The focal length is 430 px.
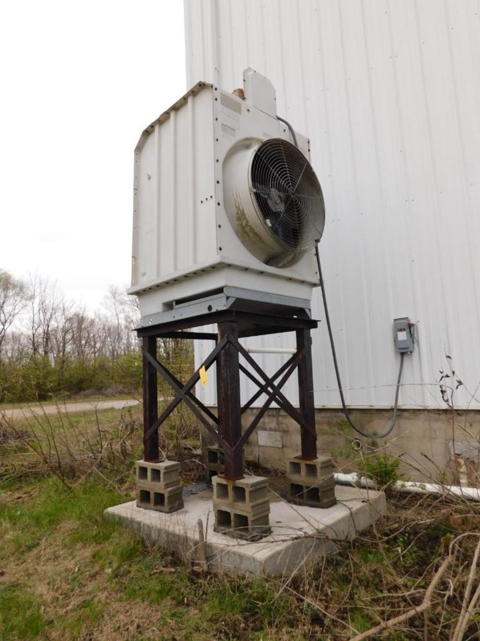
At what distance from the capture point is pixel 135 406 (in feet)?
35.1

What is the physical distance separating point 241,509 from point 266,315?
1.38 m

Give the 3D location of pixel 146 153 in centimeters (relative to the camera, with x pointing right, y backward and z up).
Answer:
(-83, -379, 149)

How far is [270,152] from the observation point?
3.19m

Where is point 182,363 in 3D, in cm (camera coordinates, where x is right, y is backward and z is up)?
(-94, -698, -71)

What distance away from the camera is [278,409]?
488 centimetres

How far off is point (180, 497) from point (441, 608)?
193cm

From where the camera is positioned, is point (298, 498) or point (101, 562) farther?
point (298, 498)

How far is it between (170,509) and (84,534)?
0.67 meters

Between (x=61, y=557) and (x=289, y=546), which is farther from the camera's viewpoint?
(x=61, y=557)

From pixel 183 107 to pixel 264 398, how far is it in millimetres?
3223

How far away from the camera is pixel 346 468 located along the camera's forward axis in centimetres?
426

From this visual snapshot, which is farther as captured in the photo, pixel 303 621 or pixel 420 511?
pixel 420 511

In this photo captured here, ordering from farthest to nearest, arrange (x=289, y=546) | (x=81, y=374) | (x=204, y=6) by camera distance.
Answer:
(x=81, y=374) > (x=204, y=6) > (x=289, y=546)

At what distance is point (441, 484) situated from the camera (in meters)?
2.74

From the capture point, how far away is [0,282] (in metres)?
28.1

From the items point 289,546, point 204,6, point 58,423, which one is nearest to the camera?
point 289,546

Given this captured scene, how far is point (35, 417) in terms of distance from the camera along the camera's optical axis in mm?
5016

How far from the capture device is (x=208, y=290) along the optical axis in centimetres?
304

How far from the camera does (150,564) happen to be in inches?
108

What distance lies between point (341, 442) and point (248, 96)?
335 cm

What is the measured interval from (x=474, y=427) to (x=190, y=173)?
3.15 meters

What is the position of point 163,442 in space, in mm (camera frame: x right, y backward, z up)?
(-999, -5598, -1594)
